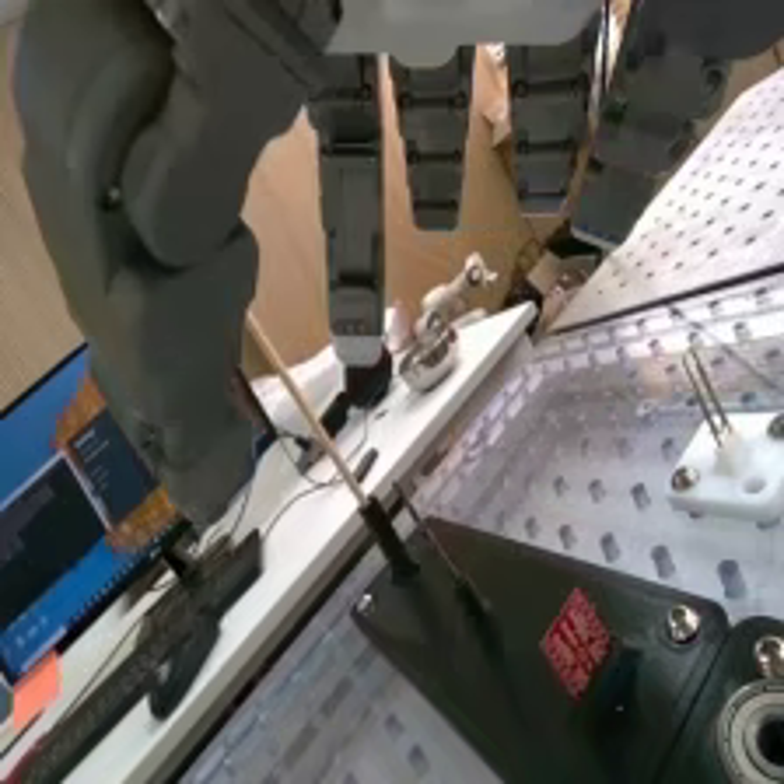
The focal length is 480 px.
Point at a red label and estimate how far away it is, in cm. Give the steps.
Position in the image: (575, 642)
Opposite edges: (553, 627), (602, 660)
Size in the image = sqrt((602 - 553)^2 + (660 - 627)^2) = 59 px
Actual size ≈ 1.9 cm
Distance = focal length * actual size / size in the image = 480 * 1.9 / 59 = 15.5 cm
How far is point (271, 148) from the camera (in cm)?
255.5
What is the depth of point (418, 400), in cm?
81.3
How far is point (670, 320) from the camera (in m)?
0.298
